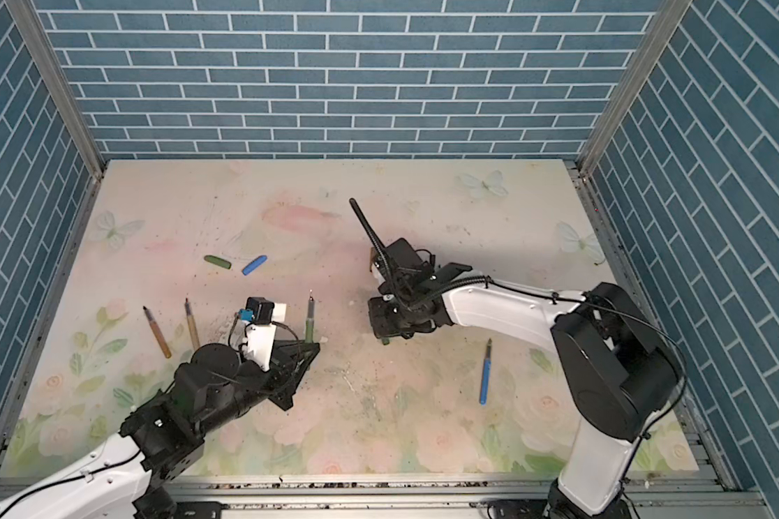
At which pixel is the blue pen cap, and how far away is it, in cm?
(257, 262), 105.1 cm
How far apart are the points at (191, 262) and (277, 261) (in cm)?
18.1
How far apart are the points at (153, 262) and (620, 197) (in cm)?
103.0
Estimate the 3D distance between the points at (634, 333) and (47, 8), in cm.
107.0
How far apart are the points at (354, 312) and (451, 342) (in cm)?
18.9
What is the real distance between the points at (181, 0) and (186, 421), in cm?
73.5
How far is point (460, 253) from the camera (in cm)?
108.9
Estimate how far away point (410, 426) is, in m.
0.852
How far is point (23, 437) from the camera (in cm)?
84.1
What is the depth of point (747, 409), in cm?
80.1
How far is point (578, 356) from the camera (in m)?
0.490
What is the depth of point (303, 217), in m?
1.137
